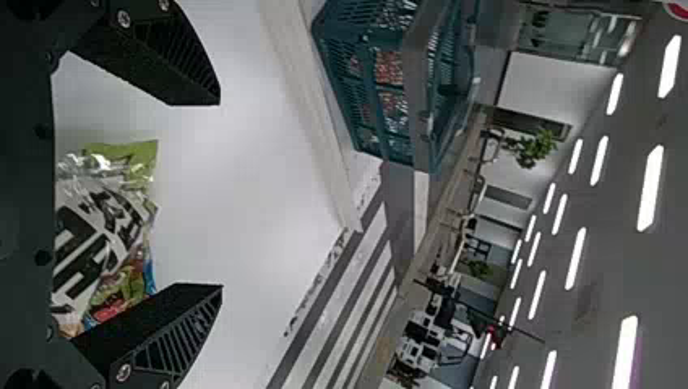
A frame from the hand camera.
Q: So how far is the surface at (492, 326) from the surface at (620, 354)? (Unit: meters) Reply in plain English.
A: Around 2.57 m, point to point.
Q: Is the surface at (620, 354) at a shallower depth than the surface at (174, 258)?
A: no
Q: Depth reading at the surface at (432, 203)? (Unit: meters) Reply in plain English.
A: Around 6.67 m.
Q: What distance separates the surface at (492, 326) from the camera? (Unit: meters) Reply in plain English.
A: It's 6.05 m away.
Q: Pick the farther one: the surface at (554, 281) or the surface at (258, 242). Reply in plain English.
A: The surface at (554, 281), it's more distant.
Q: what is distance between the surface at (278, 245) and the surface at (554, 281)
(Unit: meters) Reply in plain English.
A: Close to 8.42 m.
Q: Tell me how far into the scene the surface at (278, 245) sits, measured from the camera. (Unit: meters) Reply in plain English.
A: I'd estimate 0.56 m.
